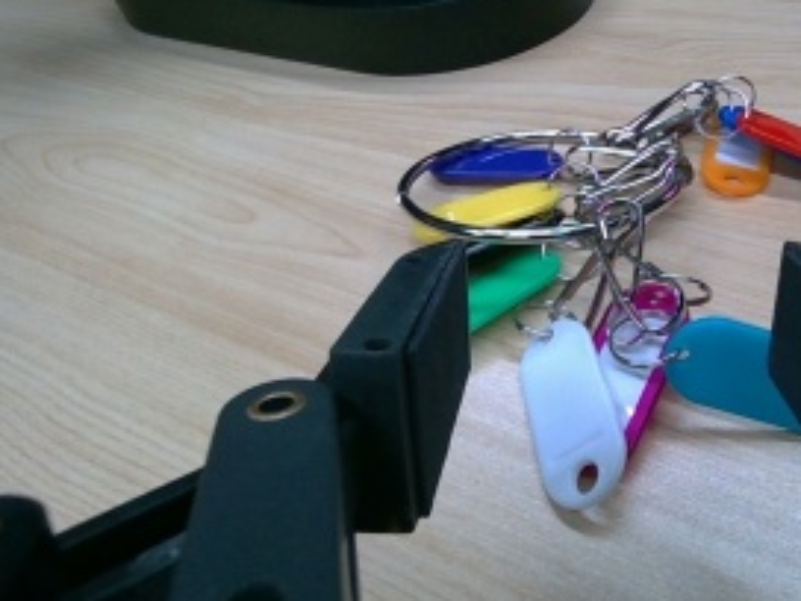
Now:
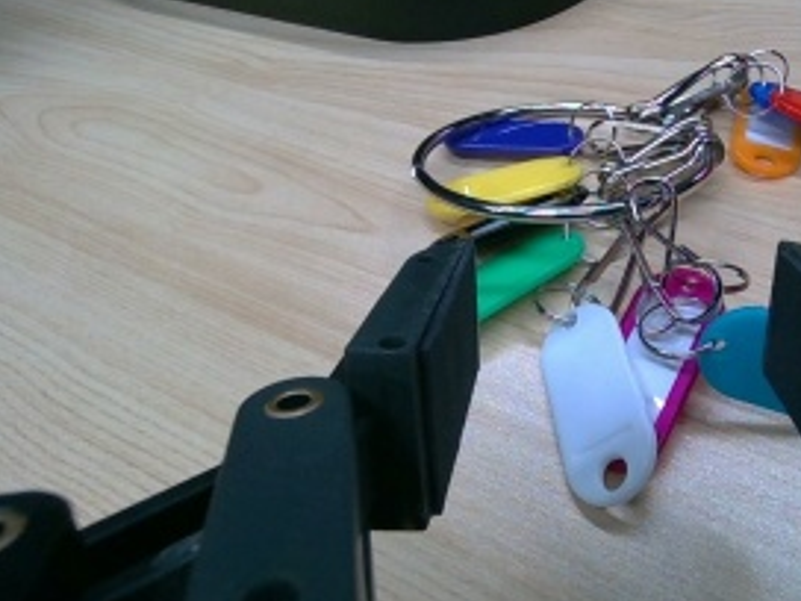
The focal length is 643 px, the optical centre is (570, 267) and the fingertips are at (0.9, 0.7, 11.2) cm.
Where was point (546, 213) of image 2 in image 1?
[524, 235]
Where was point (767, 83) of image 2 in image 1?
[734, 107]
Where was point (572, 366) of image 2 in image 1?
[549, 378]
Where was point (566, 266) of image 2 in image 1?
[544, 285]
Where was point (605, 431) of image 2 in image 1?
[578, 438]
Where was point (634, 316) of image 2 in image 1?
[605, 330]
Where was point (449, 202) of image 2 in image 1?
[432, 226]
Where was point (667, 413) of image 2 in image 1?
[636, 420]
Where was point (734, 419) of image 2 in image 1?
[702, 425]
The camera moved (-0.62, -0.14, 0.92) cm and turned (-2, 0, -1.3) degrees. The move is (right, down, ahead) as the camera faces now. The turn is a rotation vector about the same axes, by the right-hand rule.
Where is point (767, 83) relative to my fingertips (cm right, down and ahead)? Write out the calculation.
Match in image 1: (734, 107)
Lens distortion: small
Without the rotation = (734, 107) rotated by (2, 0, 1.3) degrees = (739, 87)
Parallax in x = 739 - 767 = -28 px
Pixels from centre = 739 - 570 = 169 px
Depth = (focal length * move right - pixels from centre * move ahead) / parallax = (643 * (-0.62) - 169 * 0.92) / (-28) = (-398.66 - 155.48) / (-28) = -554.14 / (-28) = 19.8 cm
Right of the camera = (x - centre x) * depth / focal length = (767 - 570) * 19.8 / 643 = 6.1 cm
Down from the camera = (y - centre y) * depth / focal length = (83 - 267) * 19.8 / 643 = -5.7 cm
Offset = (right, down, depth) - fingertips = (6.1, -5.7, 19.8) - (0.9, 0.7, 11.2) = (5.2, -6.4, 8.6) cm
Between the fingers? no
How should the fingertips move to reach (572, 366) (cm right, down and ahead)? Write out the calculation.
Match in image 1: (549, 378)
Lens distortion: small
Without the rotation = (549, 378) rotated by (2, 0, 1.3) degrees = (547, 355)
Parallax in x = 547 - 572 = -25 px
Pixels from centre = 547 - 570 = -23 px
Depth = (focal length * move right - pixels from centre * move ahead) / parallax = (643 * (-0.62) - (-23) * 0.92) / (-25) = (-398.66 - (-21.16)) / (-25) = -377.5 / (-25) = 15.1 cm
Right of the camera = (x - centre x) * depth / focal length = (572 - 570) * 15.1 / 643 = 0.0 cm
Down from the camera = (y - centre y) * depth / focal length = (366 - 267) * 15.1 / 643 = 2.3 cm
Offset = (right, down, depth) - fingertips = (0.0, 2.3, 15.1) - (0.9, 0.7, 11.2) = (-0.9, 1.6, 3.9) cm
Between the fingers? no
